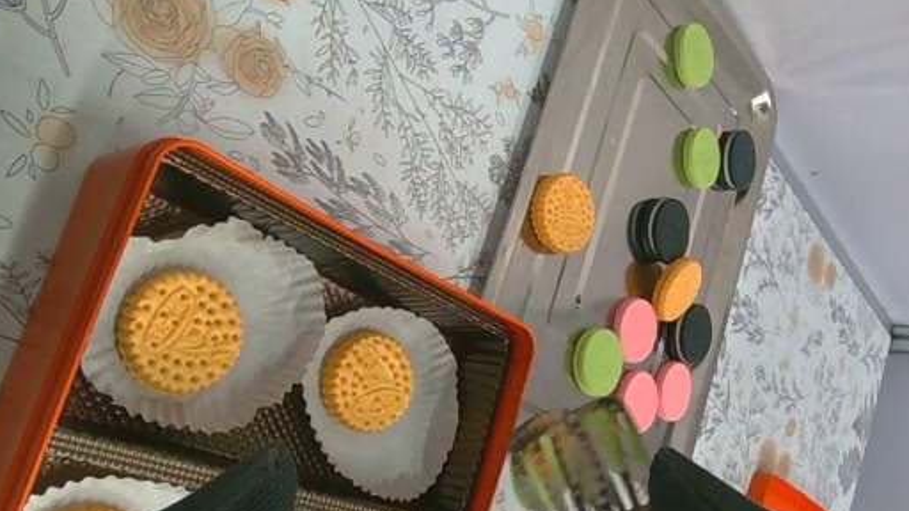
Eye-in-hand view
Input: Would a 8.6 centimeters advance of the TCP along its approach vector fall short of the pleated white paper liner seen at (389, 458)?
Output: Yes.
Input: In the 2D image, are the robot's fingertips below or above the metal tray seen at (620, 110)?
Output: The robot's fingertips appear below the metal tray seen at (620, 110) in the 2D image.
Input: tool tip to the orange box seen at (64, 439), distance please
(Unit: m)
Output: Looks like 0.163 meters.
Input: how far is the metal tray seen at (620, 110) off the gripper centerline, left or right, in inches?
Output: About 3.6 inches to the right, I think.
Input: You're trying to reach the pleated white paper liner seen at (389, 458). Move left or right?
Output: It's left for the pleated white paper liner seen at (389, 458).
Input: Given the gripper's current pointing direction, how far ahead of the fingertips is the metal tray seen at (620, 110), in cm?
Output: It's 36.9 centimeters.
